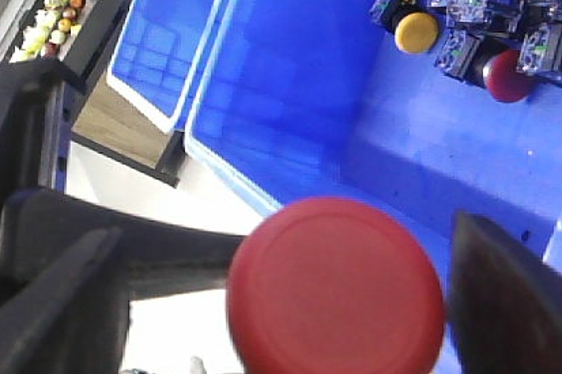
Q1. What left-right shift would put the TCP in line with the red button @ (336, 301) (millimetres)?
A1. Around 7 millimetres to the right.

